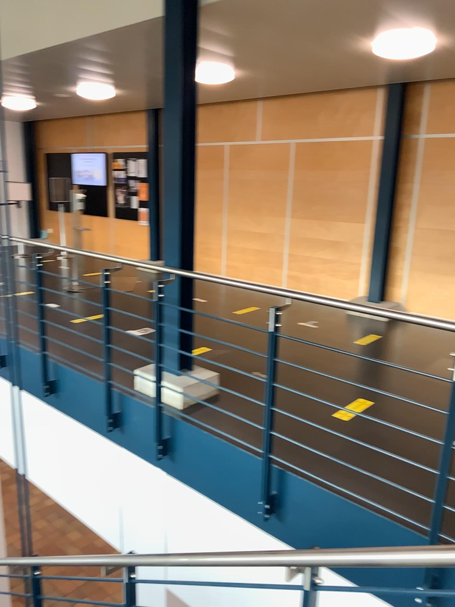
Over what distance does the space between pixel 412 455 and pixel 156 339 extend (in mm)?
1674

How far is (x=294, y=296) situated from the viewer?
8.75 ft

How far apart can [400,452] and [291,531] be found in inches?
29.5

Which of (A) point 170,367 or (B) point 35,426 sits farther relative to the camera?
(B) point 35,426

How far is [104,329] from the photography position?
3.60 meters

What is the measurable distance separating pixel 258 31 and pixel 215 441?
2.82 m

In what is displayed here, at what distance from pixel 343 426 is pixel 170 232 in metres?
1.69

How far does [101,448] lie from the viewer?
395 cm

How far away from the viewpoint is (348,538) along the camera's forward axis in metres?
2.50

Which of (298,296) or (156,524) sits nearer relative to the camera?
(298,296)

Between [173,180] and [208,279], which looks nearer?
[208,279]

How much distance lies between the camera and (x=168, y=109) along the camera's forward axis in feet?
11.1

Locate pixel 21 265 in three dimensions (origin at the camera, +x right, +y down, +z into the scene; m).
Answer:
(-1.06, -0.16, 2.60)

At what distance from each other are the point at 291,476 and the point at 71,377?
2.10 meters

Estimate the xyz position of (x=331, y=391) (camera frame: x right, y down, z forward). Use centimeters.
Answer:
(80, 72, 385)

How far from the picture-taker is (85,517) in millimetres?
4297

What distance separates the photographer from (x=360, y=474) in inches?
105

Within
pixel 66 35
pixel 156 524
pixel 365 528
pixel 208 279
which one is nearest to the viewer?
pixel 365 528

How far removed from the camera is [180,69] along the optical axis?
3.26 metres

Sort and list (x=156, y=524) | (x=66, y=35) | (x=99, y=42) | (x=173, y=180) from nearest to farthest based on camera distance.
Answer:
(x=173, y=180) < (x=156, y=524) < (x=66, y=35) < (x=99, y=42)

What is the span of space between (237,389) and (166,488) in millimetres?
840

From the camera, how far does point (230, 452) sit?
9.82 ft

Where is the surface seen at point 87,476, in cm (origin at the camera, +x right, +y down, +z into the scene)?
(-115, 148, 415)
